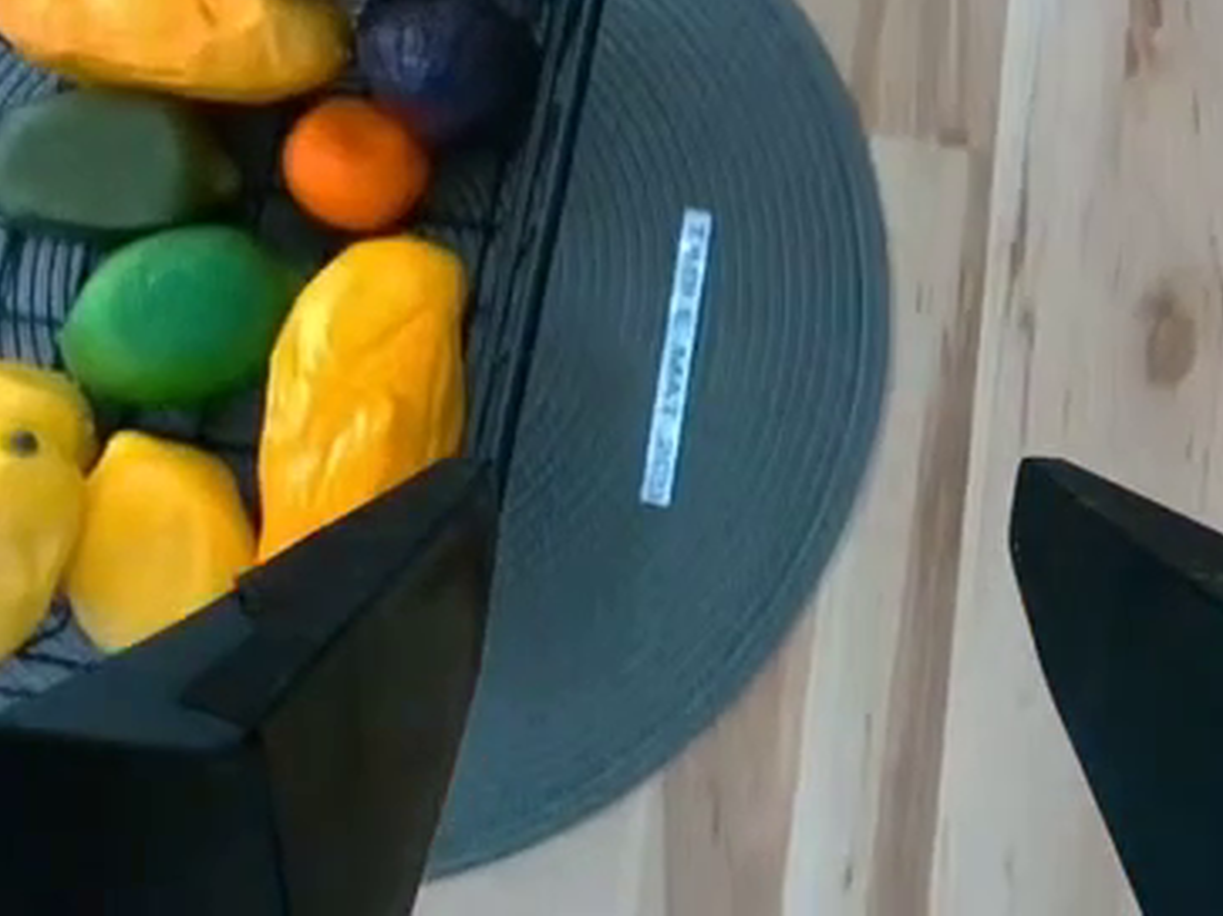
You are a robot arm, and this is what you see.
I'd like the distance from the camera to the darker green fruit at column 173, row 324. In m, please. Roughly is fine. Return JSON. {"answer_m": 0.31}
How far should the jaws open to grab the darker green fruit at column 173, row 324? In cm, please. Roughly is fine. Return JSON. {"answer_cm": 5}
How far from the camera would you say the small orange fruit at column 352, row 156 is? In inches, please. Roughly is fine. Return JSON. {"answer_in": 13}
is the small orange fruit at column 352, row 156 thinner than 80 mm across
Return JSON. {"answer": true}
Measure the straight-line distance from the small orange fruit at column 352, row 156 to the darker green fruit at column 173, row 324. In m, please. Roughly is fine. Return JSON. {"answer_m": 0.07}
